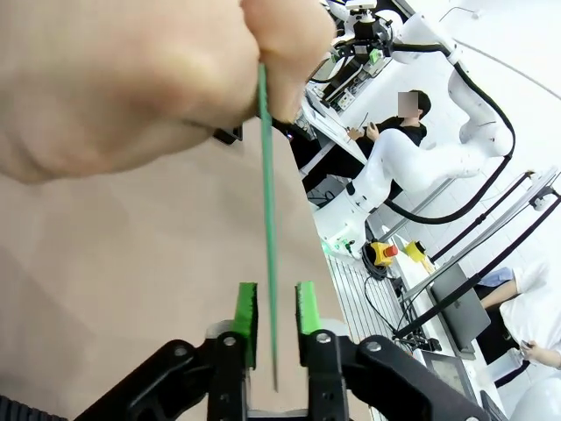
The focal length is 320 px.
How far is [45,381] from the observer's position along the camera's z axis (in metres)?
0.18

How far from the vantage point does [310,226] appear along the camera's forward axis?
25.62 inches

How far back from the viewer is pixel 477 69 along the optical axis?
295.4cm

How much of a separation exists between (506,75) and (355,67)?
8.154 feet

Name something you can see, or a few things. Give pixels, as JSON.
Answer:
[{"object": "board", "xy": [267, 219]}]

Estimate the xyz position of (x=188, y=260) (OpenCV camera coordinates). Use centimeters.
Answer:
(-11.2, 5.6, 37.9)

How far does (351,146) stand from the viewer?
2.16m

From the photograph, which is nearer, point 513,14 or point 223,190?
point 223,190

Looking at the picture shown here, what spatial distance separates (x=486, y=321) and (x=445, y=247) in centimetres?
65.0

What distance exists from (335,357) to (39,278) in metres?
0.28

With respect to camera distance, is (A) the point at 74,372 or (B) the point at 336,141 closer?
(A) the point at 74,372

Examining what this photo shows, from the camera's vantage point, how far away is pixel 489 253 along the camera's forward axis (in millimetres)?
2248

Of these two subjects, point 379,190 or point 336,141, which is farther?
point 336,141

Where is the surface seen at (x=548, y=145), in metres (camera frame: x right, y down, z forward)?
(2.367, -0.619, 2.034)

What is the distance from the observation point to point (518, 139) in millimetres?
2335

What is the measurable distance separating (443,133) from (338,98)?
2.18 m

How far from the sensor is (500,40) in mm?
2705

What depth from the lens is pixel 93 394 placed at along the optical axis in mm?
200
